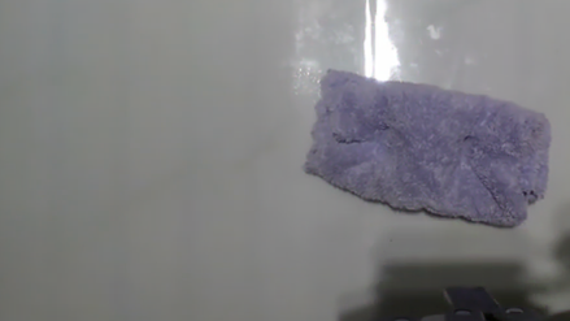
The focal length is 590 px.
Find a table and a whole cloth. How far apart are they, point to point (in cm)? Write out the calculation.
Table: at (100, 125), depth ≈ 40.5 cm
Whole cloth: at (430, 147), depth ≈ 35.5 cm
Gap in the image plane ≈ 22.2 cm
Depth gap = 40.5 - 35.5 = 5.0 cm
Total distance = √(gap in the image plane² + depth gap²) = √(22.2² + 5.0²) = 22.8 cm
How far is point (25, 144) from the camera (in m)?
0.406
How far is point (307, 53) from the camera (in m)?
0.400
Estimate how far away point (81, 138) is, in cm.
40.5
